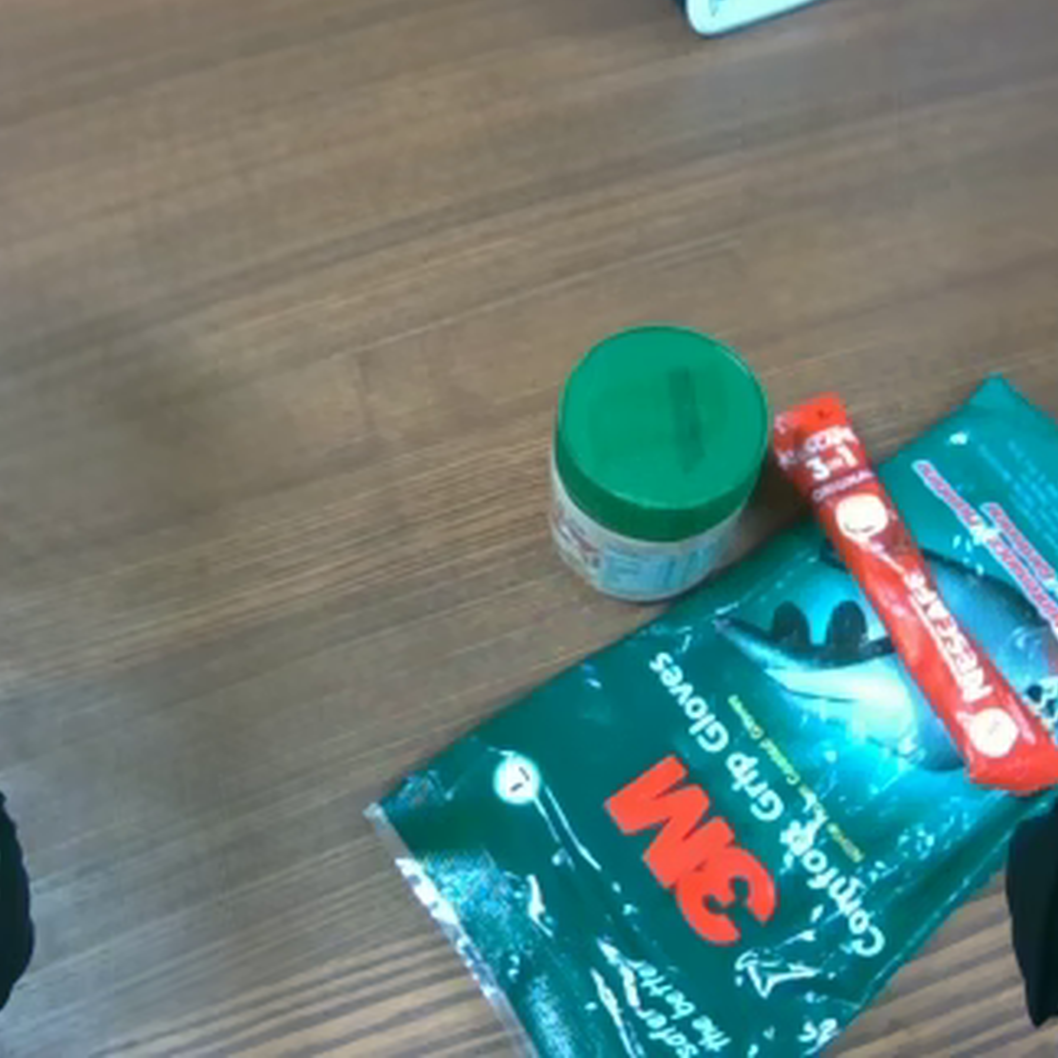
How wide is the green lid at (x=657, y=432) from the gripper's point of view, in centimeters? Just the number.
6.4

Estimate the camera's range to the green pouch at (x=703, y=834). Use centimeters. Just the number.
33.5

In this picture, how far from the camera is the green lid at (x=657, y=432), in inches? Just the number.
12.8

